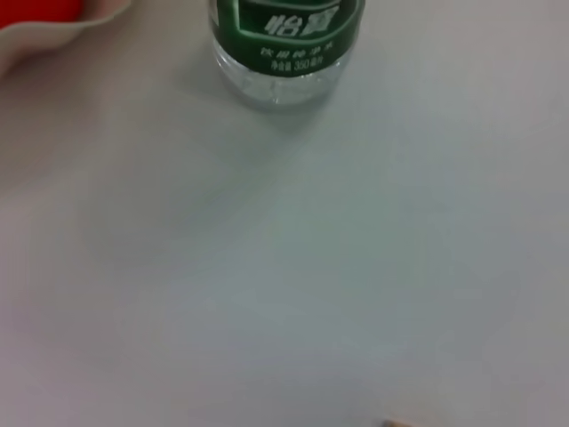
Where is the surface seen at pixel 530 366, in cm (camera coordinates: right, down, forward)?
(9.2, 5.5, 20.0)

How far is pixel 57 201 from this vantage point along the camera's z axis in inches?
8.52

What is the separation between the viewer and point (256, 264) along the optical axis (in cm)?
21.0

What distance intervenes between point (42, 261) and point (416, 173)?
0.152m

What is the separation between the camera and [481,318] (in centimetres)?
20.5

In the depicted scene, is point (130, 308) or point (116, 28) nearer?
point (130, 308)

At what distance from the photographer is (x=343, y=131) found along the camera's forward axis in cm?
22.7

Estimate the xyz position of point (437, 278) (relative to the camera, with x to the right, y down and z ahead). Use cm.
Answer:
(6.1, 2.4, 20.9)

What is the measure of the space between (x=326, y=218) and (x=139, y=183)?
0.077m

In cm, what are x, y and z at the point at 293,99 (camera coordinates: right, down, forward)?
(0.6, -4.8, 22.3)

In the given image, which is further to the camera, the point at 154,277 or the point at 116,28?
the point at 116,28

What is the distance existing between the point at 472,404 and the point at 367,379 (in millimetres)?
38

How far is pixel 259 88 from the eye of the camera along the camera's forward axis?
0.701ft

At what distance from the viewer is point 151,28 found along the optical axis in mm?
241

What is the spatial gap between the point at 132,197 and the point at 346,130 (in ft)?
0.303

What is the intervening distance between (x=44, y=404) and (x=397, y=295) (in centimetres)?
13.4

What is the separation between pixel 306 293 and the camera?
20.7cm

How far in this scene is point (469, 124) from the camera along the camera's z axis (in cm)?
22.9

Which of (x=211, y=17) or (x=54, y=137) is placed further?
(x=54, y=137)

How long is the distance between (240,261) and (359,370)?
0.060m

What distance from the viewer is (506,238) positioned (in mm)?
214
